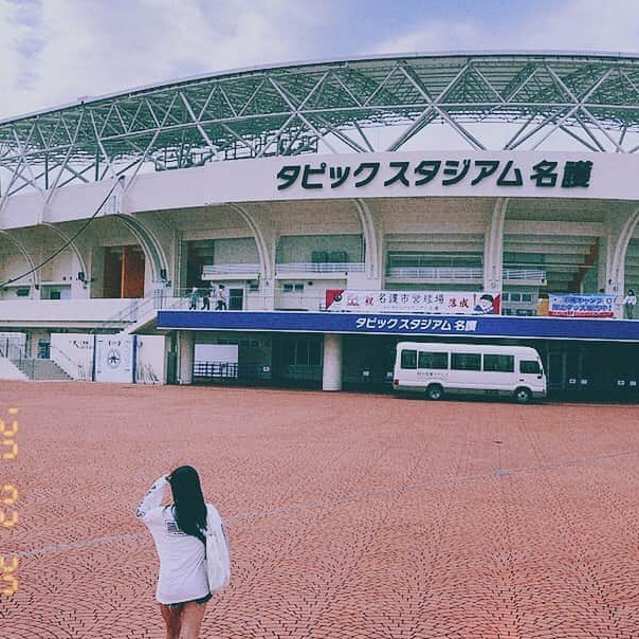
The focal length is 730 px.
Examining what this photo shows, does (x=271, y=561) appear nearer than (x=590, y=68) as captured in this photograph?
Yes

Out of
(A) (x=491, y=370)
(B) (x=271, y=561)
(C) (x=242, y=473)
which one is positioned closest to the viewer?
(B) (x=271, y=561)

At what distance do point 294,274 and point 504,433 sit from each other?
20.9 meters

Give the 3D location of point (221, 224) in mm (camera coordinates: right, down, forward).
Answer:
(-5650, -5452, 42190)

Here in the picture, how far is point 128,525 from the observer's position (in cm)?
973

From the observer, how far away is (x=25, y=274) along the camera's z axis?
158 feet

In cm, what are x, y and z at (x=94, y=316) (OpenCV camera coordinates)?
(-1296, -15, 4186)

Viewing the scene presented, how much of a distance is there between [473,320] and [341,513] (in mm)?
23838

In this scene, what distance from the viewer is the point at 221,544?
4808 mm

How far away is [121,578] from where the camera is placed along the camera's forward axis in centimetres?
754

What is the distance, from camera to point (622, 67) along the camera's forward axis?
36.9 m

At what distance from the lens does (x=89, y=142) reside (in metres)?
48.5

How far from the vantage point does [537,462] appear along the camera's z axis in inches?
622

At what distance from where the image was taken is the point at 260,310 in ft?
118

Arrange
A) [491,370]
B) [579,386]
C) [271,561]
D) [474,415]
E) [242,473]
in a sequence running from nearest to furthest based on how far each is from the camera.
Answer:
[271,561], [242,473], [474,415], [491,370], [579,386]

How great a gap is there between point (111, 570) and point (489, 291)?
30.9 meters

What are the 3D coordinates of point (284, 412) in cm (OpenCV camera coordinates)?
(-126, 328, 2567)

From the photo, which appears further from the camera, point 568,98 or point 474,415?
point 568,98

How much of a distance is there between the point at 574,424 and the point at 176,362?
22150 mm

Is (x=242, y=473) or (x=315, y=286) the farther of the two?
(x=315, y=286)

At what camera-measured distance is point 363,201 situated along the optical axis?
119ft

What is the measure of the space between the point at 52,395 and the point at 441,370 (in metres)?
16.7

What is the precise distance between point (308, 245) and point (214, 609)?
113 feet
